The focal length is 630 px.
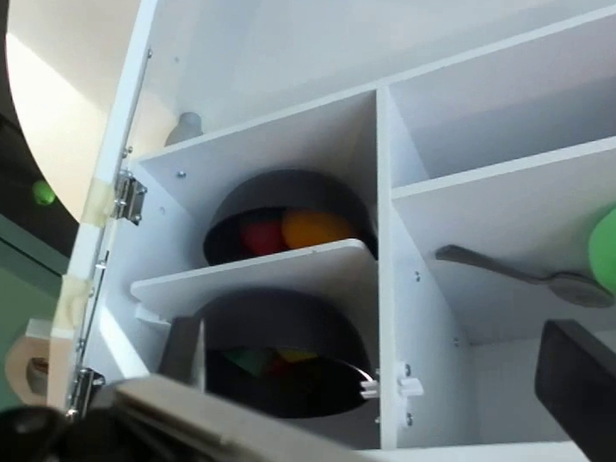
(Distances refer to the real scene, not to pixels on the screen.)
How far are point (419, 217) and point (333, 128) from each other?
0.119m

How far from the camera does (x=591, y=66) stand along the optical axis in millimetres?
458

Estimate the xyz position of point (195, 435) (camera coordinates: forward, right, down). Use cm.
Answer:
(9.4, -1.7, 3.1)

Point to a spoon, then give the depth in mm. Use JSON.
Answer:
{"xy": [520, 275], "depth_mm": 454}

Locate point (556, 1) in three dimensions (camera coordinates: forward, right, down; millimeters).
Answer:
(527, 196, -182)

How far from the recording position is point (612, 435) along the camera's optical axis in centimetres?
13.0

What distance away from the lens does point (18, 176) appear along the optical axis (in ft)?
5.687

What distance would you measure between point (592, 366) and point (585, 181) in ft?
0.941

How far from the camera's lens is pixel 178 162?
21.24 inches

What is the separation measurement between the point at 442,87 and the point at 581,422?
0.366m

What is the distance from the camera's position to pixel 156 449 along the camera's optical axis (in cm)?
10.0

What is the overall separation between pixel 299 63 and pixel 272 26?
4.7cm

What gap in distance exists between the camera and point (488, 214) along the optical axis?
16.56 inches

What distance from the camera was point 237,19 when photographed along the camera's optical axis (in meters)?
0.554

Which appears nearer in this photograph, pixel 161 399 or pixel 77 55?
pixel 161 399

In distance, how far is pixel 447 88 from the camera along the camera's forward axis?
47.6 cm

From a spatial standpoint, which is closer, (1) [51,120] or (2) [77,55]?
(2) [77,55]

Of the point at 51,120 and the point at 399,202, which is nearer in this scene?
the point at 399,202
